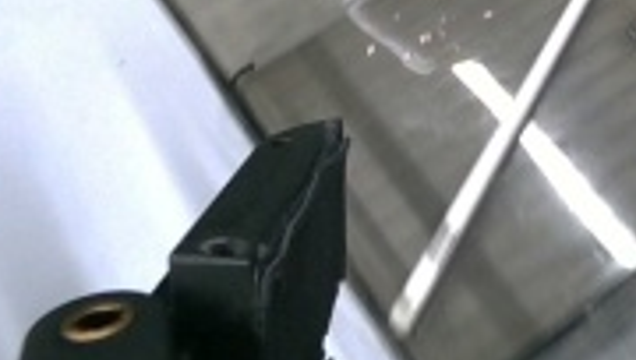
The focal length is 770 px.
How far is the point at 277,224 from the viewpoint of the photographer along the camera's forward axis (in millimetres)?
77

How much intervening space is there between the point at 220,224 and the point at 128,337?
13 mm

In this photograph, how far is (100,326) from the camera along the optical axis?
0.073 meters

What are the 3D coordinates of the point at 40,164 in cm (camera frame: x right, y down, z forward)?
(-9.4, -0.6, 29.2)

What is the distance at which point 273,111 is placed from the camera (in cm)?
27.7

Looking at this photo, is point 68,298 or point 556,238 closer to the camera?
point 556,238

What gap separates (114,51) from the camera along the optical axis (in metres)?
0.307

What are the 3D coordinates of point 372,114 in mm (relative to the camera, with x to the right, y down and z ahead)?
(19, -23, 265)

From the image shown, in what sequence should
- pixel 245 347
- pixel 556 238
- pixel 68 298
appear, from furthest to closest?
1. pixel 68 298
2. pixel 556 238
3. pixel 245 347

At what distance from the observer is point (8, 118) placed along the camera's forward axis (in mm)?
305

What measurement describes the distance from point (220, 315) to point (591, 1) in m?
0.231

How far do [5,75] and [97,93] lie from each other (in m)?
0.040

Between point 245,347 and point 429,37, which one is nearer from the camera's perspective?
point 245,347

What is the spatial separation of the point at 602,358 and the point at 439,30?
0.127 m

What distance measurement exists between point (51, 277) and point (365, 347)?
0.107 meters

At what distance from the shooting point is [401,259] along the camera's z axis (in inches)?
9.49

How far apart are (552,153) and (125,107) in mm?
154

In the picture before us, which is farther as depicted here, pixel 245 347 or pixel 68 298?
pixel 68 298

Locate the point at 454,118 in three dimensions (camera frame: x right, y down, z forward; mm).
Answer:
(46, -21, 257)

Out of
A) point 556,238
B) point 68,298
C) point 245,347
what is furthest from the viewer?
point 68,298

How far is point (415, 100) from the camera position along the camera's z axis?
0.264 metres

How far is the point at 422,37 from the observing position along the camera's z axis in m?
0.274

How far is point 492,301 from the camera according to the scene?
22.8cm
